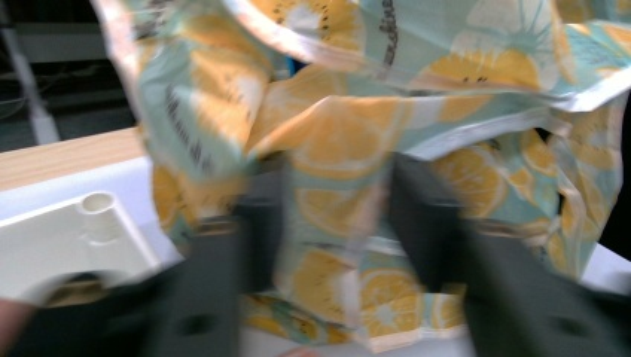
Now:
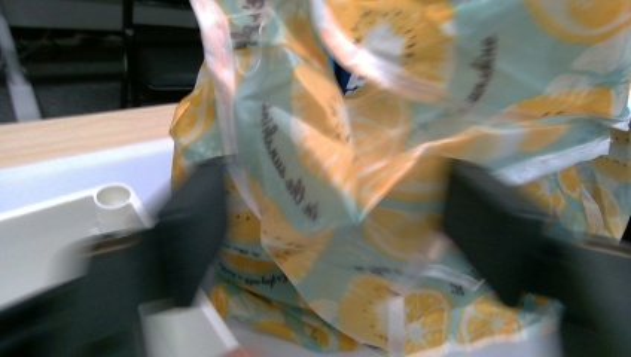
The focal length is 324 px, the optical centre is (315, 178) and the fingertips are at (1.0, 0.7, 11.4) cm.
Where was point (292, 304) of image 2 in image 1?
[278, 298]
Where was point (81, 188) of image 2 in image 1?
[69, 198]
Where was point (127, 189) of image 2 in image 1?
[110, 196]
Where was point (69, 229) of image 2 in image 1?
[58, 236]
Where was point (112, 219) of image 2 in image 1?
[100, 224]
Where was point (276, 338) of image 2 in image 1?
[264, 332]
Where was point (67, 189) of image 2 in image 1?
[59, 201]
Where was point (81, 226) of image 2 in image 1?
[70, 232]
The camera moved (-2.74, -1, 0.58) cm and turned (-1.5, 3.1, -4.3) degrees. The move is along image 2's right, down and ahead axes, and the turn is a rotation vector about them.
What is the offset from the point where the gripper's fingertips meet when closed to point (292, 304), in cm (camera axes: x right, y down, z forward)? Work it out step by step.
Same point in image 1: (278, 298)
Lens distortion: small
With the camera's turn undone = (278, 298) rotated by (1.5, -3.1, 4.3) degrees = (252, 286)
Parallax in x = 252 − 292 = -40 px
Pixels from centre = 252 − 315 = -63 px
Depth = (focal length × move right − pixels from centre × move ahead) ÷ parallax = (324 × (-2.74) − (-63) × 0.58) ÷ (-40) = (-887.76 − (-36.54)) ÷ (-40) = -851.22 ÷ (-40) = 21.3 cm
Right of the camera = (x − centre x) × depth ÷ focal length = (292 − 315) × 21.3 ÷ 324 = -1.5 cm
Down from the camera = (y − centre y) × depth ÷ focal length = (304 − 178) × 21.3 ÷ 324 = 8.3 cm
From the fingertips = (right, down, depth) − fingertips = (-1.5, 8.3, 21.3) − (1.0, 0.7, 11.4) = (-2.5, 7.6, 9.9) cm
Between the fingers? no
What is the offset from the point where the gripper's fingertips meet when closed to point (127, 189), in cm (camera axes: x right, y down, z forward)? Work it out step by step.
Same point in image 1: (110, 196)
Lens distortion: small
With the camera's turn undone = (110, 196) rotated by (1.5, -3.1, 4.3) degrees = (84, 171)
Parallax in x = 84 − 127 = -43 px
Pixels from centre = 84 − 315 = -231 px
Depth = (focal length × move right − pixels from centre × move ahead) ÷ parallax = (324 × (-2.74) − (-231) × 0.58) ÷ (-43) = (-887.76 − (-133.98)) ÷ (-43) = -753.78 ÷ (-43) = 17.5 cm
Right of the camera = (x − centre x) × depth ÷ focal length = (127 − 315) × 17.5 ÷ 324 = -10.2 cm
Down from the camera = (y − centre y) × depth ÷ focal length = (189 − 178) × 17.5 ÷ 324 = 0.6 cm
From the fingertips = (right, down, depth) − fingertips = (-10.2, 0.6, 17.5) − (1.0, 0.7, 11.4) = (-11.2, -0.1, 6.1) cm
Between the fingers? no
